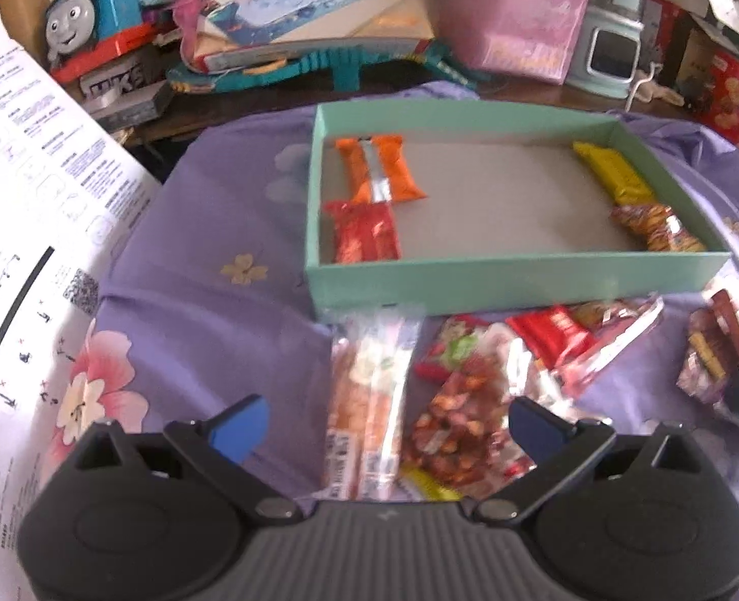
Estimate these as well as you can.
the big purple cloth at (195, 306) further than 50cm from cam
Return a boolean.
false
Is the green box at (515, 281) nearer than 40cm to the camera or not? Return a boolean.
true
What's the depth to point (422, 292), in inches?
That's 9.4in.
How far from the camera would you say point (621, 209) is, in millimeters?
Looks like 310mm.
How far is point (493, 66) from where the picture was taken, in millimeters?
475mm, roughly.
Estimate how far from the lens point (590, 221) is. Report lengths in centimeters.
32.5cm.
